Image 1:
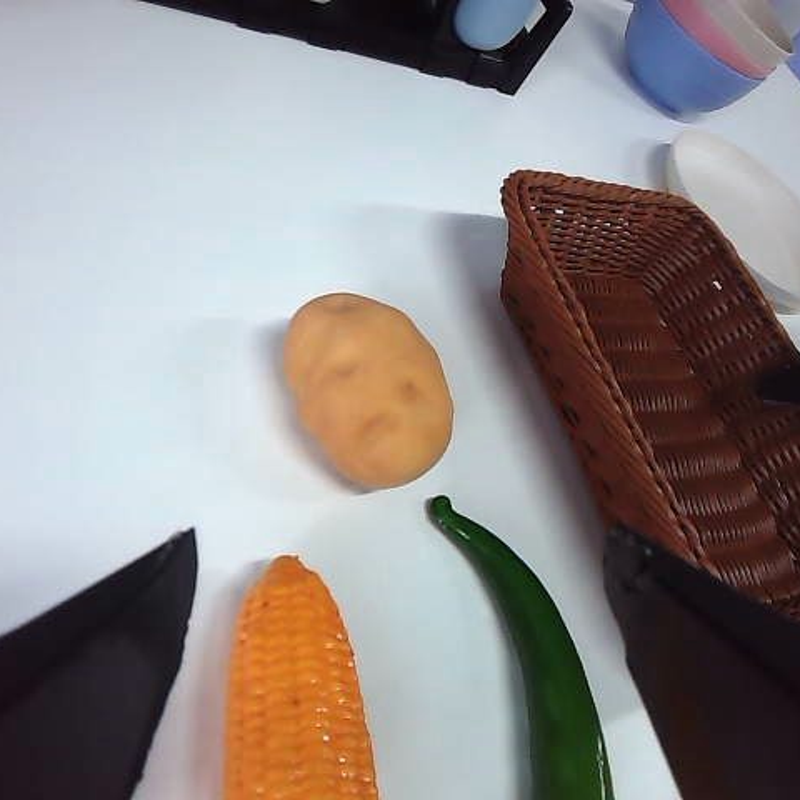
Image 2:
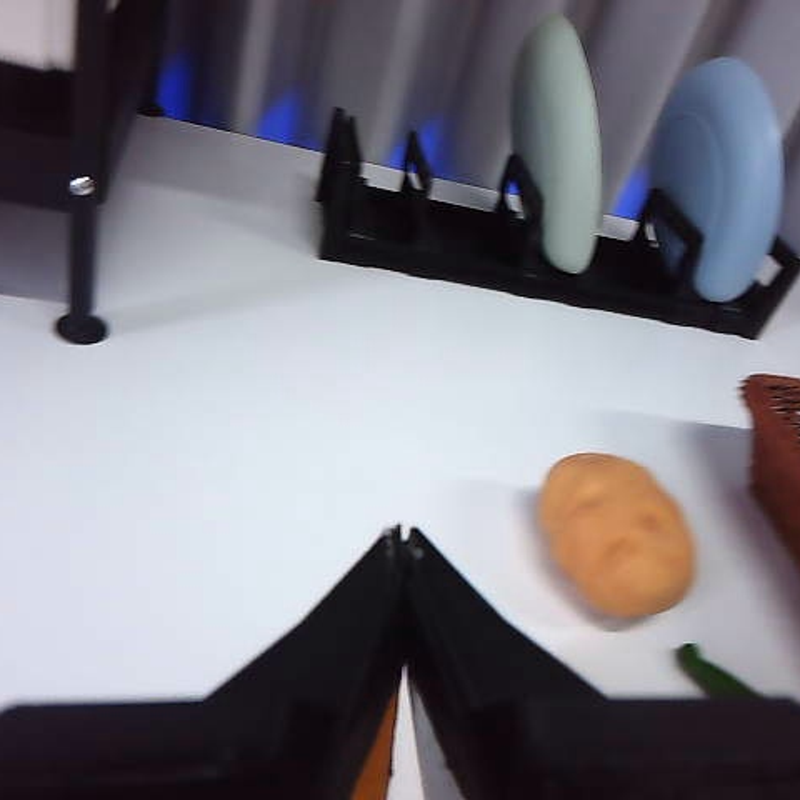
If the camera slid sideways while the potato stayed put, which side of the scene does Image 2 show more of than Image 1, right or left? Left.
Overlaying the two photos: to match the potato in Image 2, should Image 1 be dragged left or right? Right.
